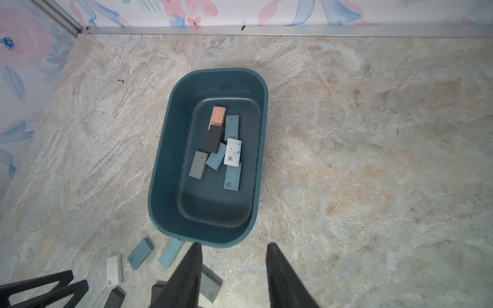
Q: Which way is the grey eraser at (197, 168) from the fingertips, left or right, and how far? A rough figure will do. Say it as you would aloud.
A: Seven centimetres to the left
Q: How far does the arm still need to advance before the fingertips are even with the grey eraser at (197, 168)? A rough figure will do. Say it as you would aloud.
A: Twenty centimetres
Q: How far do the arm's fingertips sit from the white eraser at (233, 146)? A rough figure will do. Say it as you would aloud.
A: Twenty-one centimetres
Q: Distance from the end of the fingers to the blue eraser at (144, 248), please. A rough figure will do. Say it as you would aloud.
A: Twenty-eight centimetres
